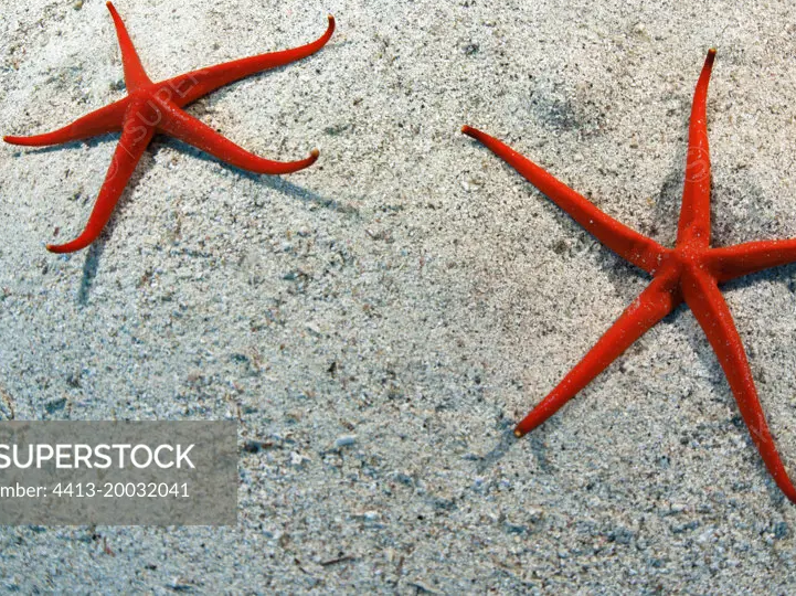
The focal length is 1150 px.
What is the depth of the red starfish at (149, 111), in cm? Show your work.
Edge pixels: (4, 140), (334, 21)
Actual size ~ 11.8 cm
Size in pixels = sqrt((334 - 4)**2 + (140 - 21)**2) = 351 px
Depth = focal length * actual size / size in pixels = 1150 * 11.8 / 351 = 38.7 cm
